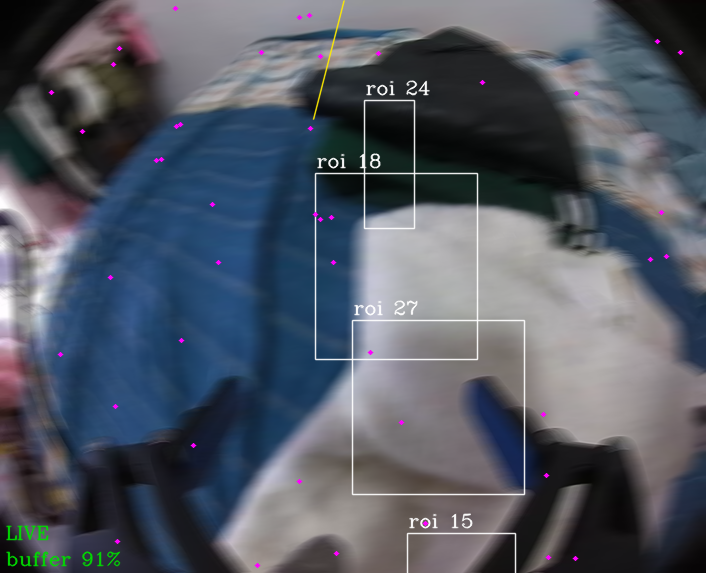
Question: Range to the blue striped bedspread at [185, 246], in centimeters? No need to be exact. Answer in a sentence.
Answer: Looking through the camera, the blue striped bedspread at [185, 246] is about 31 cm away.

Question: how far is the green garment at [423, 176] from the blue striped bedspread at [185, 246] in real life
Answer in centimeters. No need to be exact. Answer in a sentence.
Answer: The real-world distance between the blue striped bedspread at [185, 246] and the green garment at [423, 176] is approximately 30 cm.

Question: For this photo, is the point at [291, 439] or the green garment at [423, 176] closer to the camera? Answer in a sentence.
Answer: Between the point at [291, 439] and the green garment at [423, 176], the one closer to the camera is the point at [291, 439].

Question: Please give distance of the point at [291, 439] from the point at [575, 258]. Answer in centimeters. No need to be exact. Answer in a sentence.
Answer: As the crow flies, the point at [291, 439] to the point at [575, 258] is 34 cm.

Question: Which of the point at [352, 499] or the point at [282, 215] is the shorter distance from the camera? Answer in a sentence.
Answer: Comparing the point at [352, 499] and the point at [282, 215], the smaller distance from the camera belongs to the point at [352, 499].

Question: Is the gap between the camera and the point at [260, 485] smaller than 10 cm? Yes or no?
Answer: no

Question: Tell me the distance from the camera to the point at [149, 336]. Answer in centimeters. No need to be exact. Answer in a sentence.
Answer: The camera is separated from the point at [149, 336] by 26 cm.

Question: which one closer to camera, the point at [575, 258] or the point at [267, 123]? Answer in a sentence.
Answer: Looking at the point at [575, 258] and the point at [267, 123], what sits nearer the lens is the point at [575, 258].

